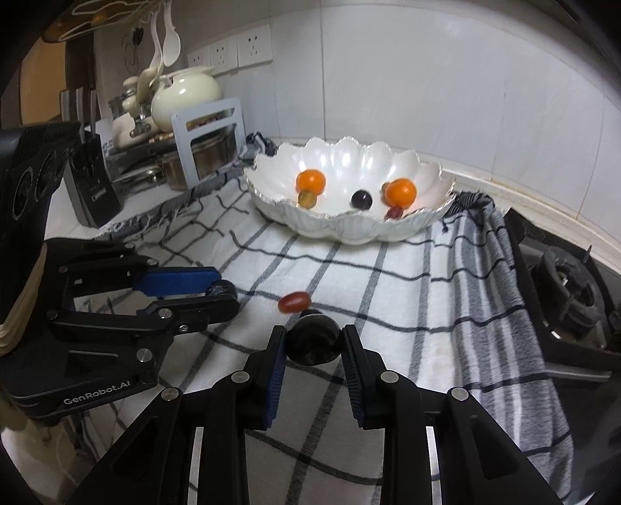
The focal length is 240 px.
1. Calculate the distance from the surface at [405, 272] to the surface at [386, 415]. In m, please.
0.194
2. From where the camera is, is the surface at [346, 209] the more distant one compared to the surface at [121, 281]?
yes
3. Give the depth of the surface at [425, 230] relative to the camera. In m, please.
0.285
4. What is the distance between the camera and the surface at [405, 272]? In m, please.
0.239
5. how far away is the surface at [386, 415] from the camera in this shot
In m, please.
0.065
